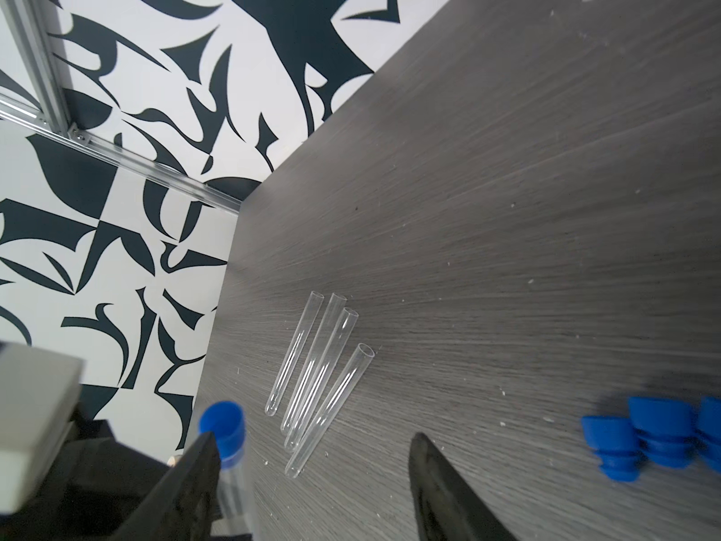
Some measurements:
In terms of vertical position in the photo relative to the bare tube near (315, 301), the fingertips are further down.
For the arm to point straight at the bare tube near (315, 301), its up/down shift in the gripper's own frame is 97 millimeters down.
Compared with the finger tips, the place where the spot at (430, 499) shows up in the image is lower.
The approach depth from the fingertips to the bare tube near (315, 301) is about 238 millimeters.
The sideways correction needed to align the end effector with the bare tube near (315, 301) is 12 millimeters left.
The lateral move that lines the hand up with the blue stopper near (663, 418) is 118 millimeters right.
